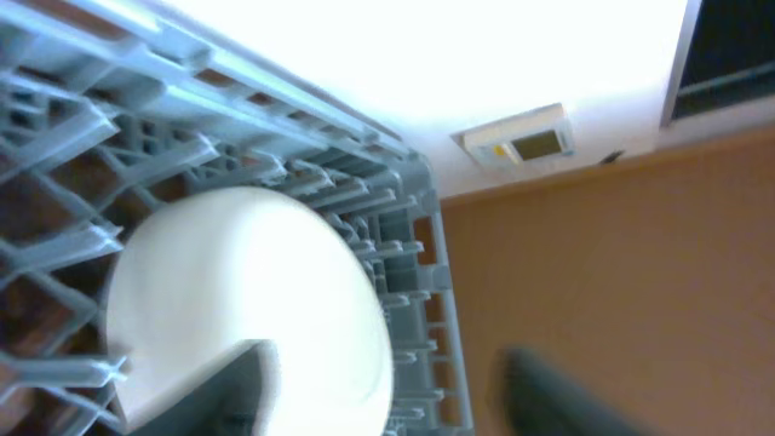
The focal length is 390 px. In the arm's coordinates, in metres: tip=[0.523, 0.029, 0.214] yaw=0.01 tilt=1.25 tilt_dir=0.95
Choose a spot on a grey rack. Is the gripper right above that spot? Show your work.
Grey rack: pixel (149, 119)
Spot straight below the gripper: (18, 378)
Error right in the picture ≈ 0.019 m
Error up in the picture ≈ 0.168 m
Picture right, in the arm's axes = (cos(yaw), sin(yaw)) = (cos(0.01), sin(0.01)) = (1.000, 0.010)
Picture up, in the arm's axes = (-sin(yaw), cos(yaw)) = (-0.010, 1.000)
Move = error right × picture right + error up × picture up = 0.019 × (1.000, 0.010) + 0.168 × (-0.010, 1.000) = (0.017, 0.168) m
Target = tip + move = (0.523, 0.029) + (0.017, 0.168) = (0.540, 0.197) m
Length of the move = √(0.017² + 0.168²) = 0.169 m
Lined up (within 0.02 m)? 0.169 ≥ 0.02, so no
